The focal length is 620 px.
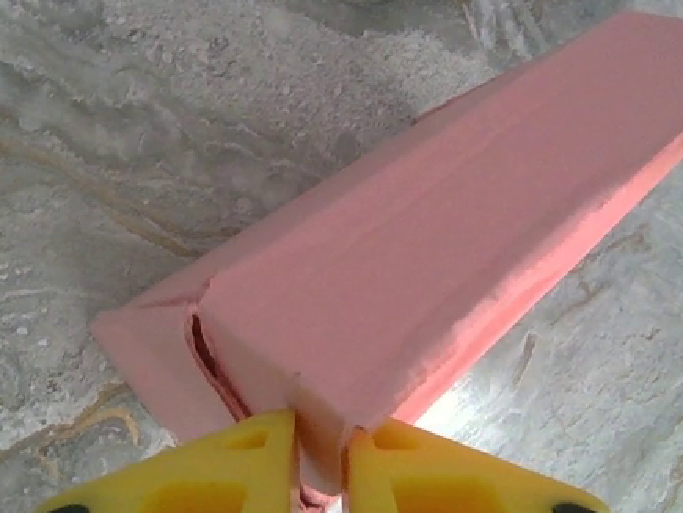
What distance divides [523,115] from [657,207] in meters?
0.23

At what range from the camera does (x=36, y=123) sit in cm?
18.4

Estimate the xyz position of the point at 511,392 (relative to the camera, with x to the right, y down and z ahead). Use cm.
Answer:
(7.3, 5.8, 27.4)

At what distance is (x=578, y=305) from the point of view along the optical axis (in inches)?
11.78

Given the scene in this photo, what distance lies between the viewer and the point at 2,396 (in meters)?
0.17

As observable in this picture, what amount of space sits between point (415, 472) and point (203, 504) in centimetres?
2.5

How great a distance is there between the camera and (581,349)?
0.977 feet

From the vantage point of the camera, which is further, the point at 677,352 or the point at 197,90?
the point at 677,352

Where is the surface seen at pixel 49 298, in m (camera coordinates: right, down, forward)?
(-0.089, 0.013, 0.183)

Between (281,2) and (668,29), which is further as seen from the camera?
(281,2)

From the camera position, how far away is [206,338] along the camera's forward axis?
110mm

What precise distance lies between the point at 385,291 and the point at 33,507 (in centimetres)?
13.9

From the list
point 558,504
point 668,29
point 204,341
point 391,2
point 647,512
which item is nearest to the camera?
point 558,504

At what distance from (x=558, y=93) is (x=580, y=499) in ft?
0.35

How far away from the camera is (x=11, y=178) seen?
18.0 cm

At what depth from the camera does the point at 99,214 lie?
192 millimetres

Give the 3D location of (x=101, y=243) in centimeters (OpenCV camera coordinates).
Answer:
(-7.6, -0.4, 19.2)

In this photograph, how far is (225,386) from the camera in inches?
4.57

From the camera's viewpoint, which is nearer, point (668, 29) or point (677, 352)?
point (668, 29)

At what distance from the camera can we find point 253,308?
0.10 m

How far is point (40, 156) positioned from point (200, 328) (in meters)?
0.11

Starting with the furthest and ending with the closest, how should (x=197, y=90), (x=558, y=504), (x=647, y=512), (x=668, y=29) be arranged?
(x=647, y=512)
(x=197, y=90)
(x=668, y=29)
(x=558, y=504)
